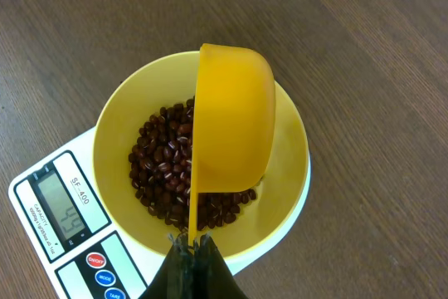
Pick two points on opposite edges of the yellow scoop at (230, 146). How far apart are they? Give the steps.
True size ≈ 3.4 cm
Edge pixels: (192, 144), (271, 149)
Size in the image = √((271 - 192)² + (149 - 144)²) = 79 px
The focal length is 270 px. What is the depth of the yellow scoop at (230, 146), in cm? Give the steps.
Depth = focal length · true size / size in the image = 270 · 3.4 / 79 = 11.6 cm
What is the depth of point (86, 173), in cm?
20.7
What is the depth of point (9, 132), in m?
0.24
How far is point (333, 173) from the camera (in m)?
0.23
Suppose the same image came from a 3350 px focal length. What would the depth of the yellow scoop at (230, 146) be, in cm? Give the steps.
Depth = focal length · true size / size in the image = 3350 · 3.4 / 79 = 144.2 cm
